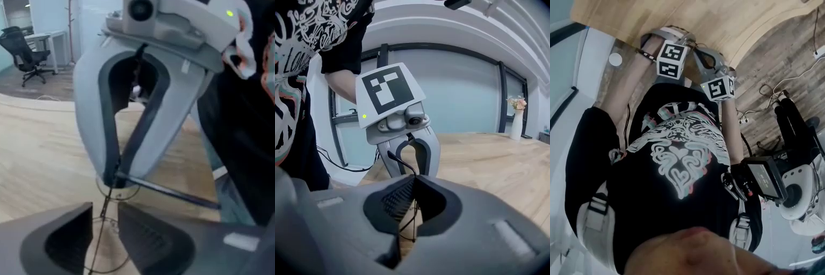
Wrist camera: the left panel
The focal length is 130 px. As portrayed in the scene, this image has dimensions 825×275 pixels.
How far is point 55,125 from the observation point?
0.574 ft

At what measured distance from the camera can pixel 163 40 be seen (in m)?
0.11

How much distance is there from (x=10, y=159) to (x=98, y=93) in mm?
161

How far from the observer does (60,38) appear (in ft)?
6.04

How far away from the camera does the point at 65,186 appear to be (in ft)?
0.39

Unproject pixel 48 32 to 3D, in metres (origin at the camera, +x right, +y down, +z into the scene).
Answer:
(-1.619, -2.180, 1.695)

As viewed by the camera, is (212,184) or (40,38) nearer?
(212,184)

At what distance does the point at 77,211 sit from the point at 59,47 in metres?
3.11

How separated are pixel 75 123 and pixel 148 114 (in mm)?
144

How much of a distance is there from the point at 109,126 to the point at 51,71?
9.393ft

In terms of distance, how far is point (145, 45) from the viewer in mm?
109

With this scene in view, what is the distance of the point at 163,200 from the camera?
0.459 feet

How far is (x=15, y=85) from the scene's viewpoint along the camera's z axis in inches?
62.04

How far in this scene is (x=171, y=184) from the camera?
155 millimetres

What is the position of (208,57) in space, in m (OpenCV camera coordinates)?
(0.070, -0.074, 0.107)

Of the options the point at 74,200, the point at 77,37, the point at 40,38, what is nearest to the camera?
the point at 74,200

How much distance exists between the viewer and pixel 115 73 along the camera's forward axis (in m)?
0.11

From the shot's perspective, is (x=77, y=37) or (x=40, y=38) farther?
(x=77, y=37)

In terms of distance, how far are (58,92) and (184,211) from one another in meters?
2.05

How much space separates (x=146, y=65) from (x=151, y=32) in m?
0.03

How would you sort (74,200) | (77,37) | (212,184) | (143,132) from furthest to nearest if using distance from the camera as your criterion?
(77,37)
(212,184)
(74,200)
(143,132)

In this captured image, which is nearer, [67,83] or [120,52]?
[120,52]

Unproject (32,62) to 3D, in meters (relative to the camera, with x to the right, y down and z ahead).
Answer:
(-1.572, -1.253, 1.382)
